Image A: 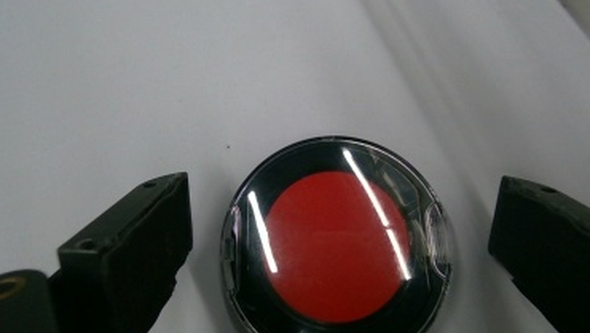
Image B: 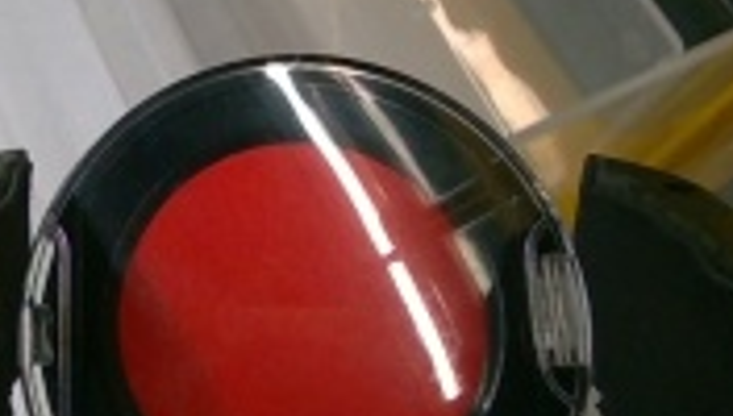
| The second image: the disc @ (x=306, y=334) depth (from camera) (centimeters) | 8.9 |
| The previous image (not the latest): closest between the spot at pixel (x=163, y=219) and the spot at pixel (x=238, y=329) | spot at pixel (x=163, y=219) |
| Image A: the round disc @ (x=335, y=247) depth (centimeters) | 9.2 |
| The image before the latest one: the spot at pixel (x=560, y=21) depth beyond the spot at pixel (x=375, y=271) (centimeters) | 2.5 |
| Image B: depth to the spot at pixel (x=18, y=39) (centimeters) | 24.0 |
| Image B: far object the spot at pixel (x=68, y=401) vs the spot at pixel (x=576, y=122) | spot at pixel (x=576, y=122) |
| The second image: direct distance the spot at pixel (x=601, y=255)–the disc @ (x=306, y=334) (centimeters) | 3.2 |
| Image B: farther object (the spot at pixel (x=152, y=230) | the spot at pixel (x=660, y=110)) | spot at pixel (x=660, y=110) |
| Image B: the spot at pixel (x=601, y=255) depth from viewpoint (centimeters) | 9.8 |
